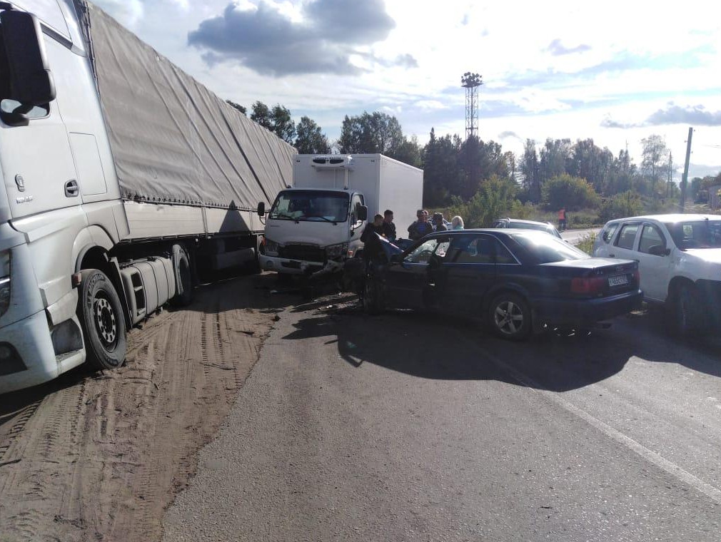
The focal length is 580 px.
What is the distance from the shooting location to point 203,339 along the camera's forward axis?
7810 mm

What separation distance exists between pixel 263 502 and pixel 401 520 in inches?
34.2

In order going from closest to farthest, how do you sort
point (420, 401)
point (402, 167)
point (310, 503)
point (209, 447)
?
point (310, 503) → point (209, 447) → point (420, 401) → point (402, 167)

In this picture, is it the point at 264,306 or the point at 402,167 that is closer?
the point at 264,306

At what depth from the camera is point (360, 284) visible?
10.5 meters

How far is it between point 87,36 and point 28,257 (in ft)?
14.6

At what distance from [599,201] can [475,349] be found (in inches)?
2883

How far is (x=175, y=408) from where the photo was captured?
5.14 m

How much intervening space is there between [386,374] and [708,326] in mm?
4836

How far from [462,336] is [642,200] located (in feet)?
186

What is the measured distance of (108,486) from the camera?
3.70 metres

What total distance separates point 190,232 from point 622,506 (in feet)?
29.0

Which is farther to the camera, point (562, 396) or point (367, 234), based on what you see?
point (367, 234)

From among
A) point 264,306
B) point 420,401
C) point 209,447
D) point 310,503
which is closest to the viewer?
point 310,503

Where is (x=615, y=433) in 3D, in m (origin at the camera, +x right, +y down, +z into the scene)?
(2.03, 1.30, 4.62)

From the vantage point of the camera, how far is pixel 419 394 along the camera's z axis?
5676 mm

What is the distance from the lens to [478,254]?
330 inches

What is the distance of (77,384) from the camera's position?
543 centimetres

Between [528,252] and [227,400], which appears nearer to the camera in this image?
[227,400]

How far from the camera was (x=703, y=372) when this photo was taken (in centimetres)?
653

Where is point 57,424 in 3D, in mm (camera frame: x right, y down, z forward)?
(-2375, 1205, 4523)

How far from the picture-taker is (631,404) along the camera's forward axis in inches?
210

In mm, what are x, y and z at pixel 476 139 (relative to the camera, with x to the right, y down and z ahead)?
(13491, -15322, 67489)
